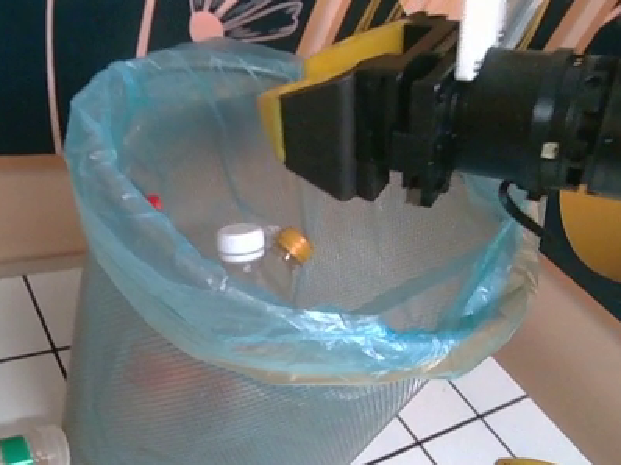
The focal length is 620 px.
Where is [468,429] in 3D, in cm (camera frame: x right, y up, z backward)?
(16.4, -20.6, -65.8)

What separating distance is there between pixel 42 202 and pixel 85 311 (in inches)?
10.77

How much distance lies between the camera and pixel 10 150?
52.8cm

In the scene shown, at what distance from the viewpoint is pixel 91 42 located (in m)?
0.511

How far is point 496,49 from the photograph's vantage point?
0.279m

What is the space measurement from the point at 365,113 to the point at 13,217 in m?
0.437

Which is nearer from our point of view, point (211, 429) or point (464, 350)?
point (464, 350)

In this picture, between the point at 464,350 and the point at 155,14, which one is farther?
the point at 155,14

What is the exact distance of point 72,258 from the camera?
630 millimetres

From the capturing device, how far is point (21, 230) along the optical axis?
0.591 meters

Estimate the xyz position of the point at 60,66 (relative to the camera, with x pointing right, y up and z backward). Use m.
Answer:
(-0.212, 0.142, -0.508)

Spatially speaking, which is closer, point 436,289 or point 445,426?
point 436,289

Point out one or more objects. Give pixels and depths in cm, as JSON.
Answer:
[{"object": "white cap", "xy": [241, 242], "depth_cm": 40.0}, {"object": "gold cap", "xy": [292, 245], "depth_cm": 49.4}, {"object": "light-blue bag", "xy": [205, 298], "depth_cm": 24.6}]

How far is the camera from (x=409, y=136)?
26.5 cm

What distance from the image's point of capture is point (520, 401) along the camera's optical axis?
0.726 m

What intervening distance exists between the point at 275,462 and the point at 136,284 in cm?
14.4

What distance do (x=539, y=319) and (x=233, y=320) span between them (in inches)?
24.97

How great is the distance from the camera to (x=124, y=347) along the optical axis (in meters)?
0.319
